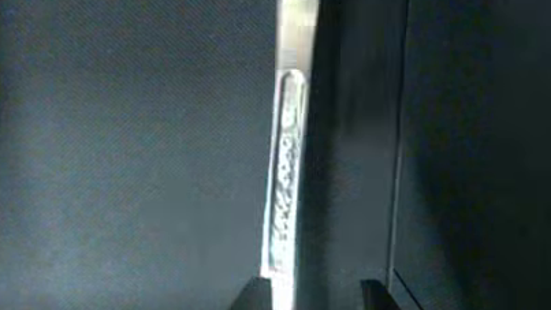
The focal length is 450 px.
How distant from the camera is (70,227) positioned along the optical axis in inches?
5.28

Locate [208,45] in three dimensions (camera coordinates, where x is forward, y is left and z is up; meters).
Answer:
(0.119, 0.017, 0.029)

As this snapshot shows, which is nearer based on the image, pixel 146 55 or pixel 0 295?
pixel 146 55

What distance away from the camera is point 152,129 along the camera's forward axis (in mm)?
126

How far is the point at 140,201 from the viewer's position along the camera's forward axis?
0.13m

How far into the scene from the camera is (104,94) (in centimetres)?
12.3

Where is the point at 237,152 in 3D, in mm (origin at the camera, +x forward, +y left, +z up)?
(127, 11, 1)

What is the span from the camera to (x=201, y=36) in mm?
118

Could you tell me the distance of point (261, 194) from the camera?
0.13 meters

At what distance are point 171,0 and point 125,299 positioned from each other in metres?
0.09

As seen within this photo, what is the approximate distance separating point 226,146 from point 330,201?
34mm

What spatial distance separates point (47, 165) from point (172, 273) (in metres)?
0.05

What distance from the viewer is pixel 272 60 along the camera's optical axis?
11.9 cm

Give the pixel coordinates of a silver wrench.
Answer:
(289, 155)

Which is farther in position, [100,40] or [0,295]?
[0,295]

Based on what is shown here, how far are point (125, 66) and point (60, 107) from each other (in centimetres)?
2.1

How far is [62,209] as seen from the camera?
132mm
